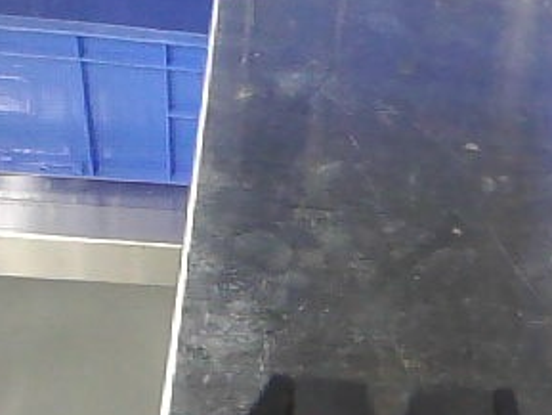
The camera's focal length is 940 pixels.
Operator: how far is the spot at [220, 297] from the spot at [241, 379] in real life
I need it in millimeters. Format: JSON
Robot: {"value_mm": 29}
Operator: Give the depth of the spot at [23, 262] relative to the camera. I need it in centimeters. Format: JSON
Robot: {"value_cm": 79.7}
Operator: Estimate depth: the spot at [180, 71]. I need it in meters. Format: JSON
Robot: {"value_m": 0.729}
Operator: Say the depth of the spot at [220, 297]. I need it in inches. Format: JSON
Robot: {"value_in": 11.1}
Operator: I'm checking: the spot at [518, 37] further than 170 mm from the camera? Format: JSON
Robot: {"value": true}
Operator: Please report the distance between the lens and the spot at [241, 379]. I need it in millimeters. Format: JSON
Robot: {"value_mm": 263}
